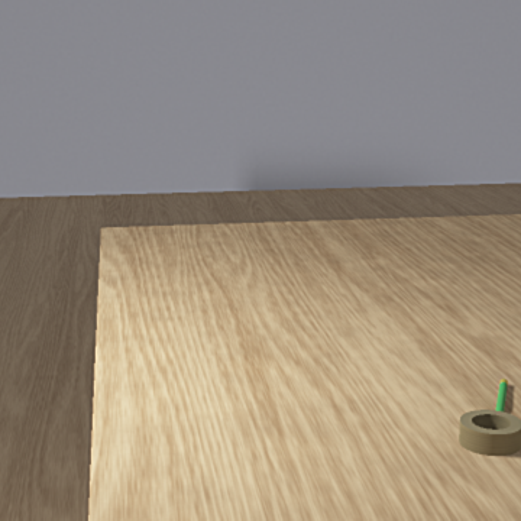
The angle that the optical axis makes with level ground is 14°.
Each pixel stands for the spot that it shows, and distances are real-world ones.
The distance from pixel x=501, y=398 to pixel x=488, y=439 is 11.0 centimeters.
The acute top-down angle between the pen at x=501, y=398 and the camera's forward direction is 16°.
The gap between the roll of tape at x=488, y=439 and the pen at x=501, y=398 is 1.1 centimeters.
